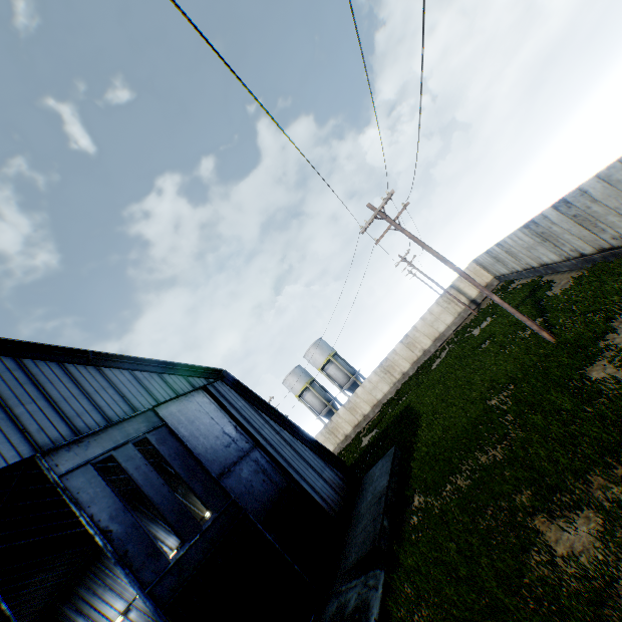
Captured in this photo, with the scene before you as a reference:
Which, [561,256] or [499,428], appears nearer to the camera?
[499,428]

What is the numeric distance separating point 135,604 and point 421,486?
27666 mm

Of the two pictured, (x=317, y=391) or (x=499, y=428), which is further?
(x=317, y=391)

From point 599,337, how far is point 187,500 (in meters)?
25.4

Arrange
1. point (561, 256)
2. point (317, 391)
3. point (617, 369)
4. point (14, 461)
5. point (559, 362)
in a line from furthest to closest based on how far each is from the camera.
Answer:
1. point (317, 391)
2. point (561, 256)
3. point (559, 362)
4. point (14, 461)
5. point (617, 369)

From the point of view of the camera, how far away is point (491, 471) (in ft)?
32.8

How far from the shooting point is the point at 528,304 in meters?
18.7

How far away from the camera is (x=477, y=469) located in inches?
430

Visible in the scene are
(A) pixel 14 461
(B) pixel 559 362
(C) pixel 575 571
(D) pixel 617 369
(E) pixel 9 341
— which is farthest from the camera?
(E) pixel 9 341

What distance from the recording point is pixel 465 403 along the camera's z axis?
15.8 m

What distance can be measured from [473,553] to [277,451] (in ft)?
38.0

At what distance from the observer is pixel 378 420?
33.4 metres

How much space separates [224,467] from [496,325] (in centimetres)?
1805

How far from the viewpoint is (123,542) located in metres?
9.87

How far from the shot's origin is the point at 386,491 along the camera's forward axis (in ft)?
49.1

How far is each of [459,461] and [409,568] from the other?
4.05m

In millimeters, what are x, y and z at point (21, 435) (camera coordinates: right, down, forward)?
(-9603, 4165, 10692)

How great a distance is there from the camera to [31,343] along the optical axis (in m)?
13.3

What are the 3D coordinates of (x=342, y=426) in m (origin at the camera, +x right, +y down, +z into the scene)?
(4.05, 14.88, 40.78)

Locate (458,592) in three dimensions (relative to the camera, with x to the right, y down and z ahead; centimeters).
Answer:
(354, 673, 754)

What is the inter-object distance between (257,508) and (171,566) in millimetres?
4446

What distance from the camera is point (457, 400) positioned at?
1694 centimetres
